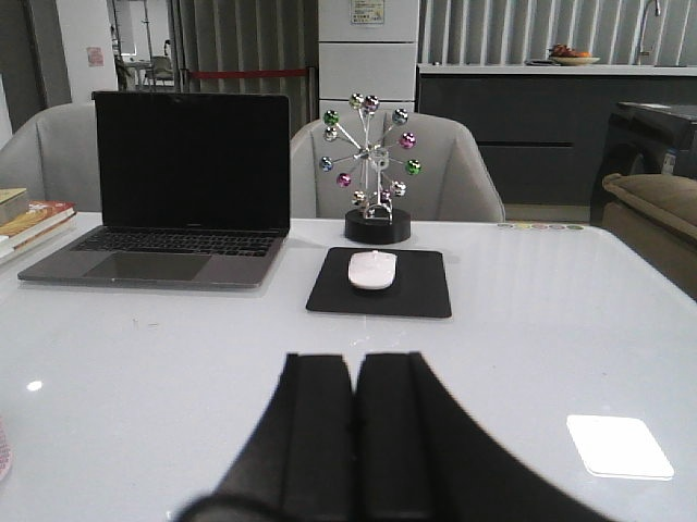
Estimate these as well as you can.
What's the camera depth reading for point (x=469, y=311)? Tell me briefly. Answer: 23.3 in.
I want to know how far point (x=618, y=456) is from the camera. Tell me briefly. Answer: About 15.0 in from the camera.
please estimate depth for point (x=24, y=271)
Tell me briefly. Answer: 26.6 in.
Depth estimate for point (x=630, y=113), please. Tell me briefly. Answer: Its depth is about 75.5 in.
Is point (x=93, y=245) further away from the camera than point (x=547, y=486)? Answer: yes
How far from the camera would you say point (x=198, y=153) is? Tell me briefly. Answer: 32.1 in.
